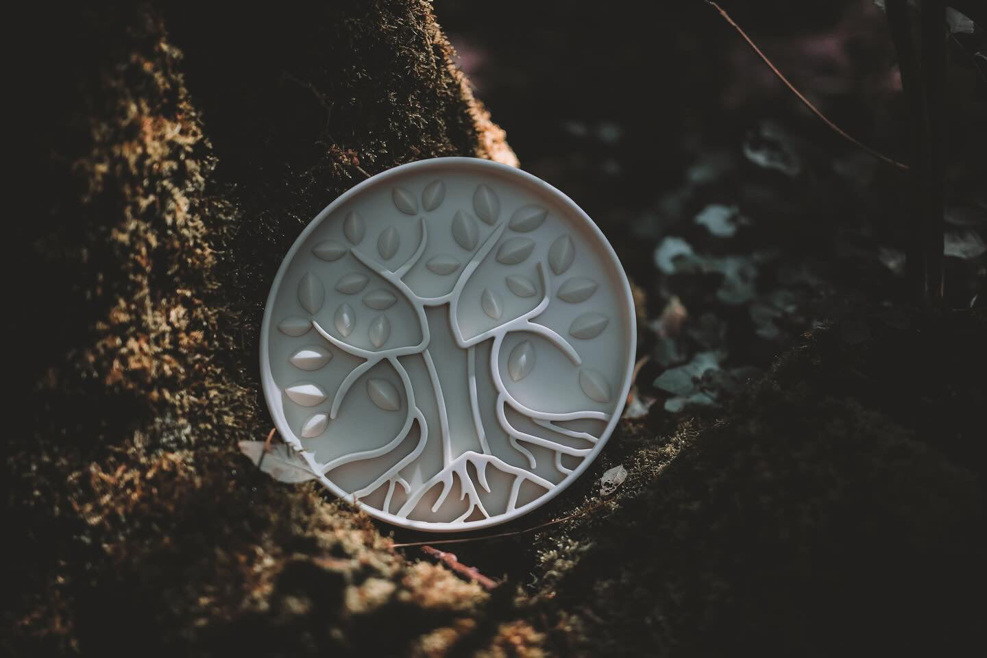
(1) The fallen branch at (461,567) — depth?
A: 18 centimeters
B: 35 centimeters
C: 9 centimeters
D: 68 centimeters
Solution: B
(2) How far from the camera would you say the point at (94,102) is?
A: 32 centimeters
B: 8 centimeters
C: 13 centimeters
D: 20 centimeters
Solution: A
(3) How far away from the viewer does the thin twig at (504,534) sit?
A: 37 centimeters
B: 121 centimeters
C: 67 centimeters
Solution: A
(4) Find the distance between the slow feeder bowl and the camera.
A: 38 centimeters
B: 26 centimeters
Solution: A
